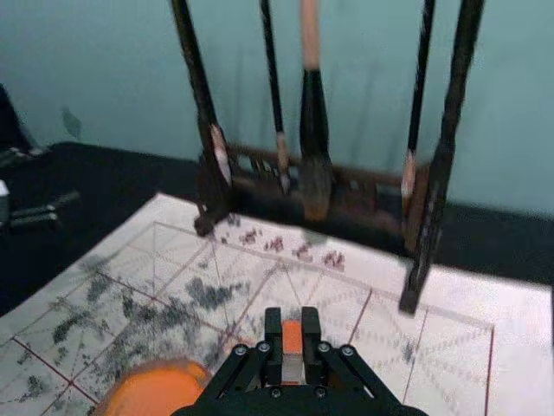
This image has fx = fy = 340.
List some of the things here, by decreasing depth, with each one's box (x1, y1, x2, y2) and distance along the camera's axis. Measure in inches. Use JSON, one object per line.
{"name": "wooden brush stand", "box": [173, 0, 484, 315], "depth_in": 15.0}
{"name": "calligraphy brush", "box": [260, 0, 290, 194], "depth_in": 13.1}
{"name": "calligraphy brush", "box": [300, 0, 332, 221], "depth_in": 11.7}
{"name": "white calligraphy practice mat", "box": [0, 195, 554, 416], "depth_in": 10.6}
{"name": "calligraphy brush", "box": [402, 0, 435, 216], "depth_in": 10.4}
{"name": "orange round object", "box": [94, 361, 209, 416], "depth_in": 10.0}

